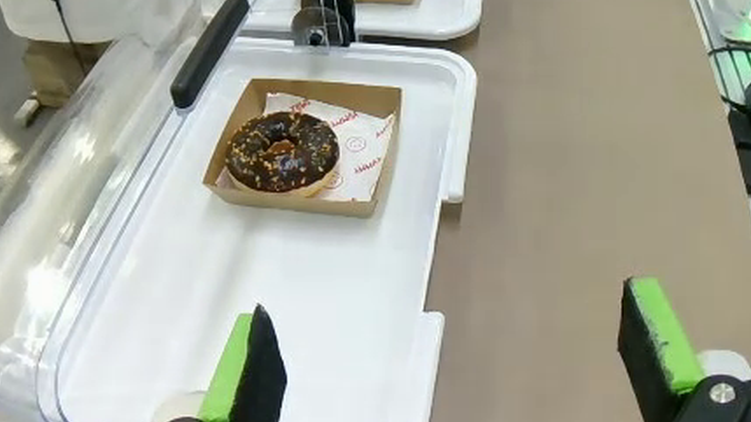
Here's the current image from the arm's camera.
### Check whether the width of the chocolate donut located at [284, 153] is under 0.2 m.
Yes.

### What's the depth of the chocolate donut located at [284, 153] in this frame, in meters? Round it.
0.51

